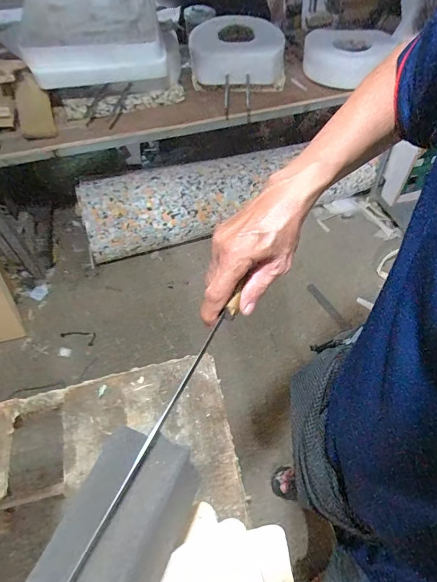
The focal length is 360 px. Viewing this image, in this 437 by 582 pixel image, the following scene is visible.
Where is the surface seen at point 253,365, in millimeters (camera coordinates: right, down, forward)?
(152, 307, 1474)

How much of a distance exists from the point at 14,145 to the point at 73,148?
0.615 feet

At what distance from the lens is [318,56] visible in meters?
1.55

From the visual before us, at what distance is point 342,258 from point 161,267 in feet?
3.13

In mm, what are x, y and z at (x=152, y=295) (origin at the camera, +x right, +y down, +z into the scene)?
(-298, 20, 1693)

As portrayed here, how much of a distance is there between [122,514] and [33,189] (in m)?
1.88

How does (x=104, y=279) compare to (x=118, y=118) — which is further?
(x=104, y=279)

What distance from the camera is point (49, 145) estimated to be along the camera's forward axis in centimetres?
131.4

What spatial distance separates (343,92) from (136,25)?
83.9 cm

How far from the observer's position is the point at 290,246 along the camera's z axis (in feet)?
1.12

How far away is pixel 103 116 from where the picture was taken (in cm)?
141.3

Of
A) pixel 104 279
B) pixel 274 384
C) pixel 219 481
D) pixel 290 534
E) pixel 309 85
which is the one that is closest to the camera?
pixel 219 481

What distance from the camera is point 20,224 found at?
1854mm

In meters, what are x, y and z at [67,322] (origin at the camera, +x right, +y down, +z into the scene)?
(-0.651, 0.139, 1.625)

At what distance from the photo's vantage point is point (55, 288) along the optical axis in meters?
1.74

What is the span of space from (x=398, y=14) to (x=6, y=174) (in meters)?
1.96

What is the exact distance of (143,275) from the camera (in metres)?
1.78

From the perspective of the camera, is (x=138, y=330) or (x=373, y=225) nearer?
(x=138, y=330)

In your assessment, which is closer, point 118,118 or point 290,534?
point 290,534

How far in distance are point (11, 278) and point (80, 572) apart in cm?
172.8

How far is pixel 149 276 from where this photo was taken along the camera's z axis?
1.76 metres

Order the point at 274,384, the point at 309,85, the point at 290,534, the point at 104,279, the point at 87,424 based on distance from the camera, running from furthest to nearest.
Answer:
the point at 104,279, the point at 309,85, the point at 274,384, the point at 290,534, the point at 87,424

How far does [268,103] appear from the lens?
58.89 inches
